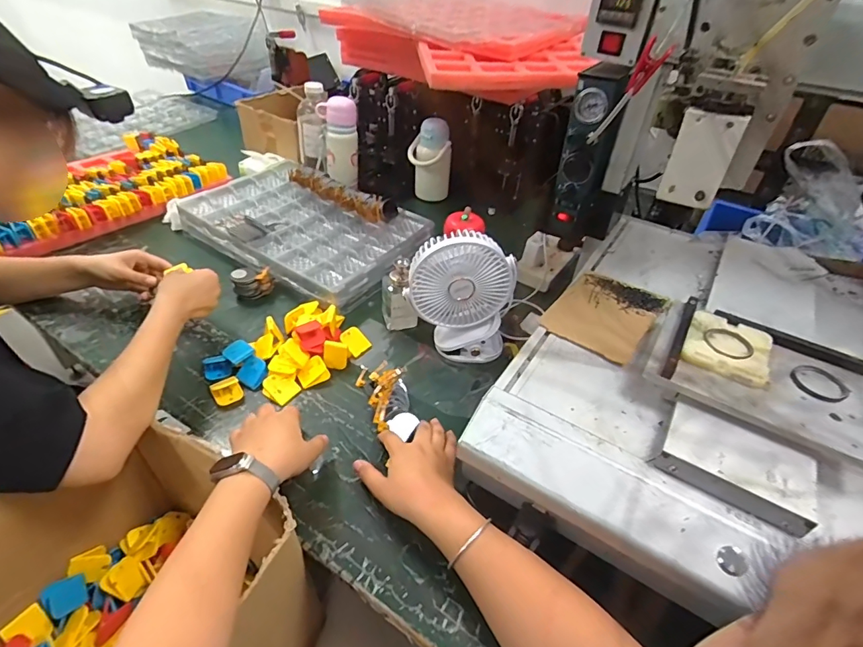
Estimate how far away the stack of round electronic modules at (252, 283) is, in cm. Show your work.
Opposite edges: (230, 280), (274, 280)
Actual size ≈ 7.6 cm
Size in pixels = 274 - 230 = 44 px
Focal length ≈ 450 px
Distance = focal length × actual size / size in pixels = 450 × 7.6 / 44 = 77.7 cm
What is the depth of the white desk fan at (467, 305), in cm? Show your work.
Opposite edges: (461, 231), (461, 363)
Actual size ≈ 19.8 cm
Size in pixels = 363 - 231 = 132 px
Distance = focal length × actual size / size in pixels = 450 × 19.8 / 132 = 67.5 cm
